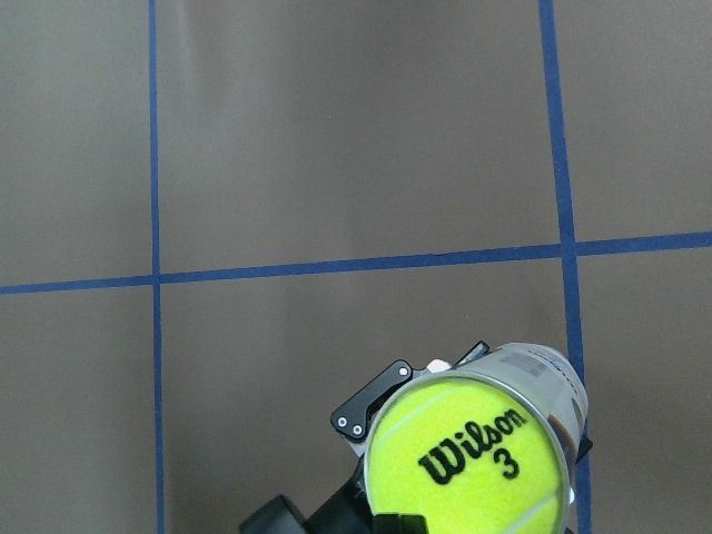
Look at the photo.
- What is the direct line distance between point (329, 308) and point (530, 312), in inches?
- ~6.6 in
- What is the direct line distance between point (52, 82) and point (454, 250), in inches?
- ~20.9 in
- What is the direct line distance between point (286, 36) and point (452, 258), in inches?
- ~10.3 in
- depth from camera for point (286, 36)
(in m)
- ~0.479 m
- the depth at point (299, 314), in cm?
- ~46.1 cm
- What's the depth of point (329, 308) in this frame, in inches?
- ~17.7 in
